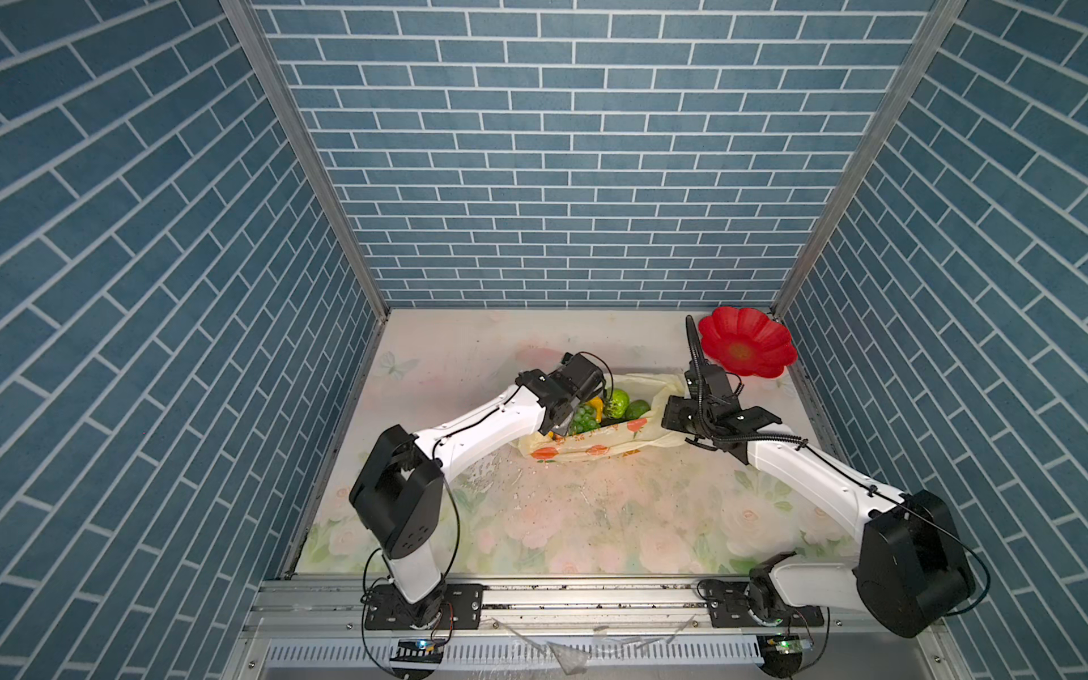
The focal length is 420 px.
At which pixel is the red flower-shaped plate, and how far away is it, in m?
(749, 342), 1.169 m
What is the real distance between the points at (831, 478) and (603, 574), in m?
0.475
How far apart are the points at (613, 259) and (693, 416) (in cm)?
54.4
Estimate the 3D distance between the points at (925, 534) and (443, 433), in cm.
55.3
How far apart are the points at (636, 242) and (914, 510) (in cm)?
80.4
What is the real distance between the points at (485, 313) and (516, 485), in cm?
53.1
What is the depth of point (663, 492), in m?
0.892
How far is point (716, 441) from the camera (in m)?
0.644
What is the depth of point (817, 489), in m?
0.510
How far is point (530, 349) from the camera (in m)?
1.138
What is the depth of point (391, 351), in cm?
113.9
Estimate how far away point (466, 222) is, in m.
1.045
